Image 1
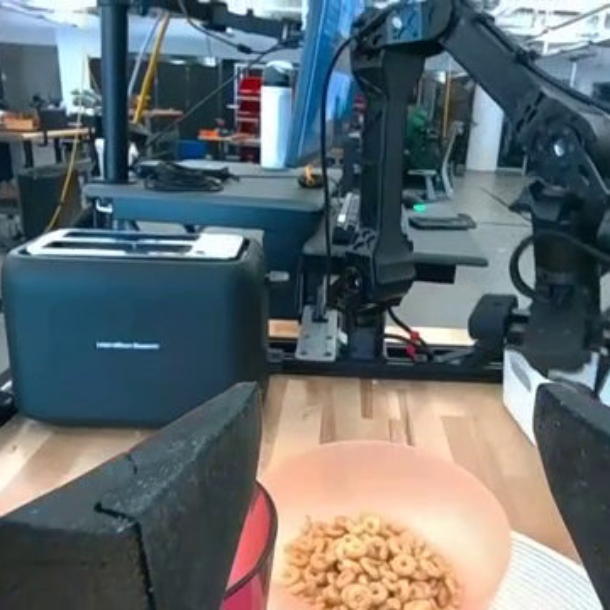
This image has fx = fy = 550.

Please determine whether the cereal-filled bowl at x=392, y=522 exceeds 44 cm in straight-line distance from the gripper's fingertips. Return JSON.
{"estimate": false}

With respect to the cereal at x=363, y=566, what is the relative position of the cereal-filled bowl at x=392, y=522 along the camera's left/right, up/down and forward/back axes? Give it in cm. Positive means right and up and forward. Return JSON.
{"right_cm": 2.3, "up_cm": 0.9, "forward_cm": 5.4}

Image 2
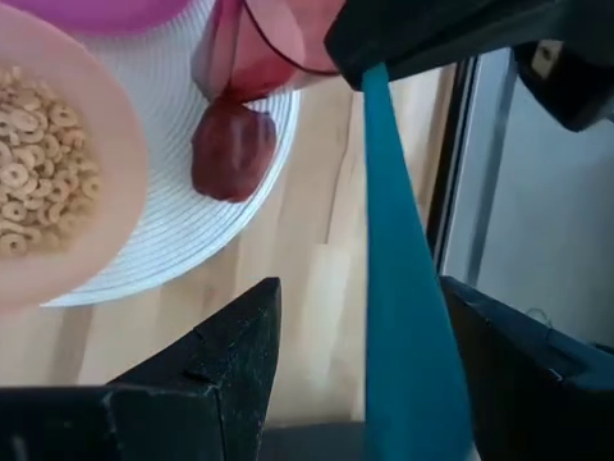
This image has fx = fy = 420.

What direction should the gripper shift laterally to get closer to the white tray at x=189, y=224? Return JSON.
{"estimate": "left"}

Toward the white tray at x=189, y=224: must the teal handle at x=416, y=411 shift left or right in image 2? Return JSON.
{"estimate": "left"}

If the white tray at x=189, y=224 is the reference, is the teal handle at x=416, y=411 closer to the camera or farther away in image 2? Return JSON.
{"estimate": "closer"}

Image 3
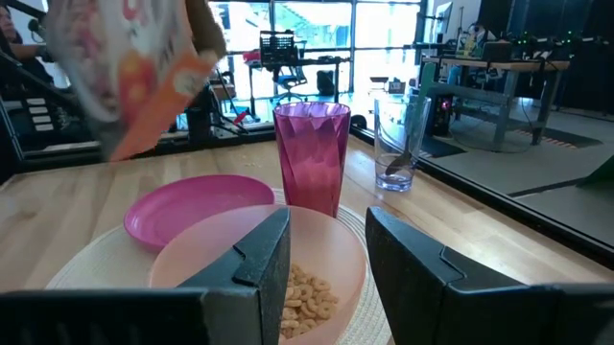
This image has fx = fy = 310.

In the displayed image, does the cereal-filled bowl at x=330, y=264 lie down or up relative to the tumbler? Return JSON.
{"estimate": "down"}

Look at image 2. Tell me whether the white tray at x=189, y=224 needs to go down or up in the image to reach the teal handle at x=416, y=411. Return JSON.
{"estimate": "down"}

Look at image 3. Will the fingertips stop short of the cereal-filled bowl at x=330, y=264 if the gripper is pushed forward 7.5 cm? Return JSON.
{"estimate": true}

